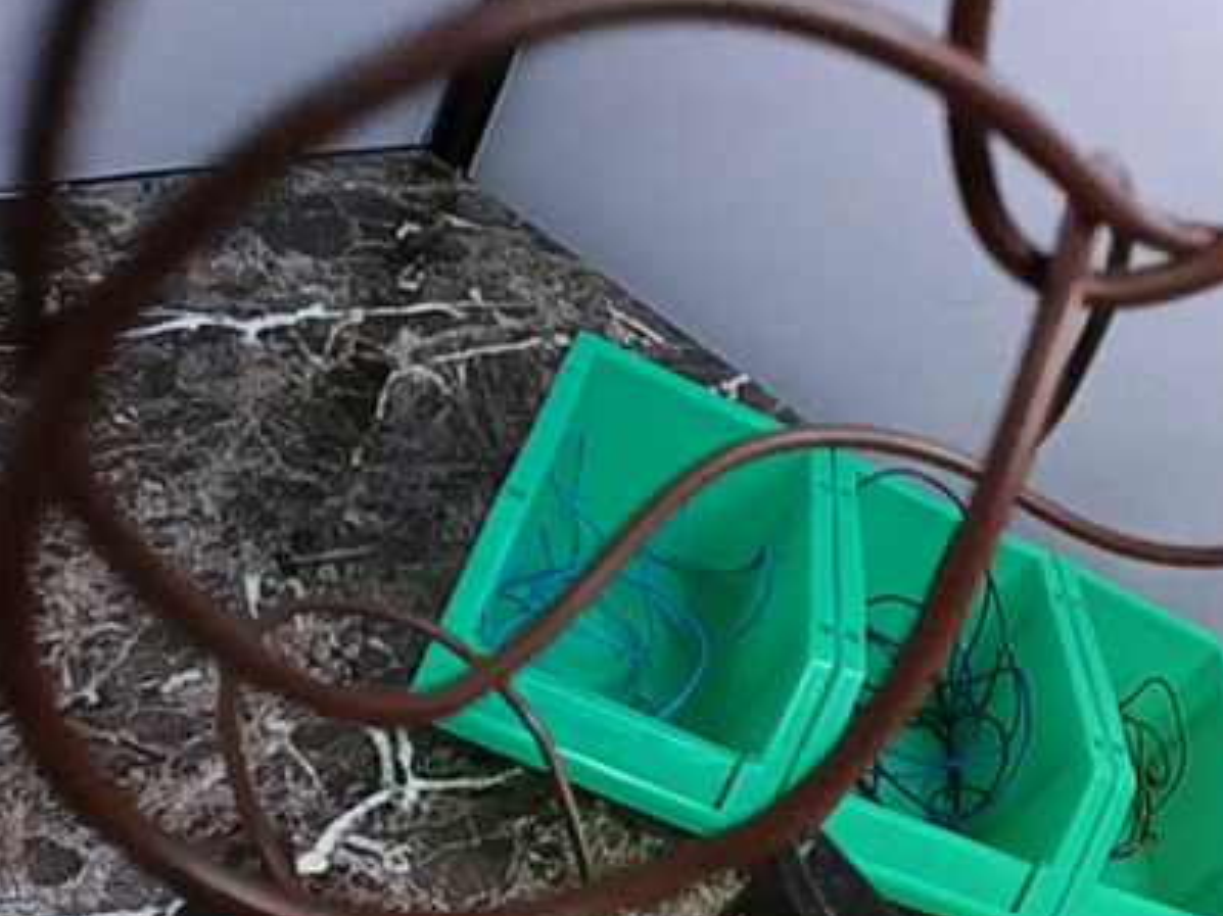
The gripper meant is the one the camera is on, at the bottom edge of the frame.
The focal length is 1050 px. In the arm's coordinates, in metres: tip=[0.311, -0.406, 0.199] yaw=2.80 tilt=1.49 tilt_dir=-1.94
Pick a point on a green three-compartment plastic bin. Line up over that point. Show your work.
Green three-compartment plastic bin: at (623, 424)
Where the gripper would land: below the picture
Gap right in the picture: about 0.095 m
Gap up in the picture: about 0.309 m
Picture right, in the arm's axes = (cos(yaw), sin(yaw)) = (cos(2.80), sin(2.80)) = (-0.942, 0.335)
Picture up, in the arm's axes = (-sin(yaw), cos(yaw)) = (-0.335, -0.942)
Move = gap right * picture right + gap up * picture up = 0.095 * (-0.942, 0.335) + 0.309 * (-0.335, -0.942) = (-0.193, -0.259) m
Goal = tip + move = (0.311, -0.406) + (-0.193, -0.259) = (0.118, -0.665) m
Length of the move = sqrt((-0.193)^2 + (-0.259)^2) = 0.323 m
Lined up before the move (within 0.02 m)? 0.323 >= 0.02, so no
